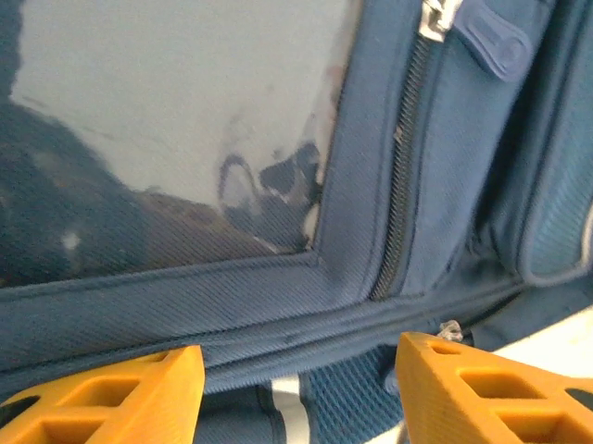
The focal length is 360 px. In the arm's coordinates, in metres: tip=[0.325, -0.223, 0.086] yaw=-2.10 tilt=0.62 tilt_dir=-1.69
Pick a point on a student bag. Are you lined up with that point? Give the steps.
Student bag: at (278, 305)
Going straight down, the gripper lands at: (281, 338)
Offset right in the image ~ 0.000 m
Offset up in the image ~ 0.010 m
Image right, in the arm's axes = (cos(yaw), sin(yaw)) = (cos(-2.10), sin(-2.10)) = (-0.505, -0.863)
Image up, in the arm's axes = (-sin(yaw), cos(yaw)) = (0.863, -0.505)
Move = offset right * image right + offset up * image up = 0.000 * (-0.505, -0.863) + 0.010 * (0.863, -0.505) = (0.009, -0.005) m
Target = tip + move = (0.325, -0.223) + (0.009, -0.005) = (0.334, -0.228) m
Distance to move = sqrt(0.009**2 + (-0.005)**2) = 0.010 m
Lined up (within 0.02 m)? 0.010 < 0.02, so yes
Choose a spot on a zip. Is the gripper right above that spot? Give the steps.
Zip: at (398, 176)
Going straight down, the gripper lands at: (281, 338)
Offset right in the image ~ 0.038 m
Offset up in the image ~ 0.043 m
Image right, in the arm's axes = (cos(yaw), sin(yaw)) = (cos(-2.10), sin(-2.10)) = (-0.505, -0.863)
Image up, in the arm's axes = (-sin(yaw), cos(yaw)) = (0.863, -0.505)
Move = offset right * image right + offset up * image up = 0.038 * (-0.505, -0.863) + 0.043 * (0.863, -0.505) = (0.018, -0.055) m
Target = tip + move = (0.325, -0.223) + (0.018, -0.055) = (0.343, -0.278) m
Distance to move = sqrt(0.018**2 + (-0.055)**2) = 0.058 m
Lined up (within 0.02 m)? 0.058 >= 0.02, so no
